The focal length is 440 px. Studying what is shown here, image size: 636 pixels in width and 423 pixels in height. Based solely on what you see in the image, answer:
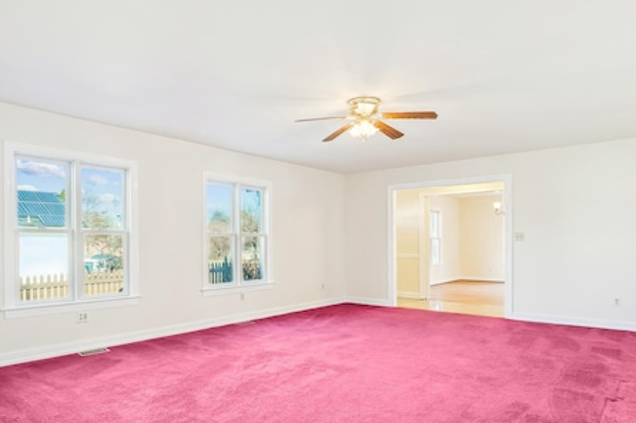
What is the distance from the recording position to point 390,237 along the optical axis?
328 inches

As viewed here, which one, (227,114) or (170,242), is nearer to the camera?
(227,114)

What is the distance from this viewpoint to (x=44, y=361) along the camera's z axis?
13.7 ft

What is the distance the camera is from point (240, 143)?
19.8ft

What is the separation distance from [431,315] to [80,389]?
17.8 feet

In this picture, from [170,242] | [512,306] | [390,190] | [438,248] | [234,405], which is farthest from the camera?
[438,248]

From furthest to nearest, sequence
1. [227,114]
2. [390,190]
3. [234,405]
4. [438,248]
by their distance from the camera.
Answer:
[438,248] > [390,190] > [227,114] > [234,405]

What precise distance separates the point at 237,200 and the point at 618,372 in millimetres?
5024

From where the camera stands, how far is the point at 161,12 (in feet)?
8.74

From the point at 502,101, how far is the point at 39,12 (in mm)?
3933

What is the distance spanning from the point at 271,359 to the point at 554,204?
4.82 m

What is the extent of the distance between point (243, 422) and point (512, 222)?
561 centimetres

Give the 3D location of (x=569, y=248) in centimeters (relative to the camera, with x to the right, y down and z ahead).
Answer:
(358, 56, 659)

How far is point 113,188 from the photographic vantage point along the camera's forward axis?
17.1 ft

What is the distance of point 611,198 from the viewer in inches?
250

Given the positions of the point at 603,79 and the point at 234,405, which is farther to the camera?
the point at 603,79

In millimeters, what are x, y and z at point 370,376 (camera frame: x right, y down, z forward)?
(464, 1510, 3944)

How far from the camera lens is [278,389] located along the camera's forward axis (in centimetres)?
353

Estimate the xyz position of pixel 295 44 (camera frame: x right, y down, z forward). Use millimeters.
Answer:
(-166, -1150, 3151)

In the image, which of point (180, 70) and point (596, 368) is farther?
point (596, 368)

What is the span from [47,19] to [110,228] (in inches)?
114

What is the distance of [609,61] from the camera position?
11.9 feet

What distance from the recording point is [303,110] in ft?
15.0
